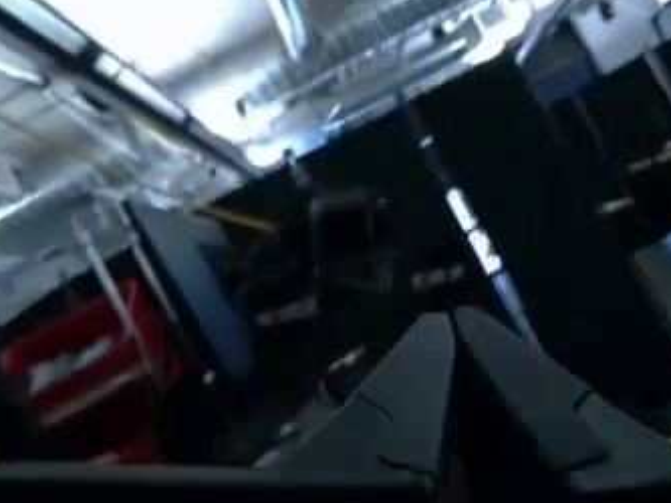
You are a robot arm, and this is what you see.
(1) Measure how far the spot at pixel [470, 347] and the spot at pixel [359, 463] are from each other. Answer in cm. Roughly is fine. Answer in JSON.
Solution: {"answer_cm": 3}
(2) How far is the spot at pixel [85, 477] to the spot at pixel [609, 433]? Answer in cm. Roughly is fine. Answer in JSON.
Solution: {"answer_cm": 5}
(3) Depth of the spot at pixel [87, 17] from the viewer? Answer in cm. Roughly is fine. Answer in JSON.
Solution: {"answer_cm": 277}
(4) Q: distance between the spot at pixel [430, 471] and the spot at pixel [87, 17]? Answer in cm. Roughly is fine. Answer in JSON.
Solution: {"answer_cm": 307}
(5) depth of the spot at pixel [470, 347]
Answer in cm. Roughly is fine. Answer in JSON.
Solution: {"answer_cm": 9}
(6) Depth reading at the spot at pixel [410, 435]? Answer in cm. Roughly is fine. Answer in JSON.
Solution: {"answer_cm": 7}
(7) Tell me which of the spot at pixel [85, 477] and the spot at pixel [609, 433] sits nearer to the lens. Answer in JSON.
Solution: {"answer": "spot at pixel [85, 477]"}
